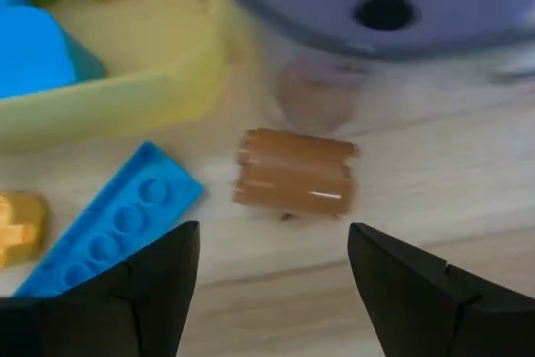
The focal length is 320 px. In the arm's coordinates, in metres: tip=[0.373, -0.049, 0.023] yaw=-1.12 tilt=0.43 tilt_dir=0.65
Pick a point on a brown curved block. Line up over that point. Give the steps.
Brown curved block: at (296, 178)
Where the gripper would land: (275, 226)
Gap right in the image ~ 0.007 m
Gap up in the image ~ 0.020 m
Image right, in the arm's axes = (cos(yaw), sin(yaw)) = (cos(-1.12), sin(-1.12)) = (0.436, -0.900)
Image up, in the arm's axes = (-sin(yaw), cos(yaw)) = (0.900, 0.436)
Move = gap right * image right + gap up * image up = 0.007 * (0.436, -0.900) + 0.020 * (0.900, 0.436) = (0.021, 0.002) m
Target = tip + move = (0.373, -0.049) + (0.021, 0.002) = (0.394, -0.047) m
Distance to move = sqrt(0.021**2 + 0.002**2) = 0.021 m
Lined up before the move (within 0.02 m)? 0.021 >= 0.02, so no
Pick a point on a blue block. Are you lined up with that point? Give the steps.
Blue block: at (140, 204)
Where the gripper would land: (275, 226)
Gap right in the image ~ -0.056 m
Gap up in the image ~ 0.010 m
Image right, in the arm's axes = (cos(yaw), sin(yaw)) = (cos(-1.12), sin(-1.12)) = (0.436, -0.900)
Image up, in the arm's axes = (-sin(yaw), cos(yaw)) = (0.900, 0.436)
Move = gap right * image right + gap up * image up = -0.056 * (0.436, -0.900) + 0.010 * (0.900, 0.436) = (-0.015, 0.055) m
Target = tip + move = (0.373, -0.049) + (-0.015, 0.055) = (0.358, 0.006) m
Distance to move = sqrt((-0.015)**2 + 0.055**2) = 0.057 m
Lined up (within 0.02 m)? 0.057 >= 0.02, so no
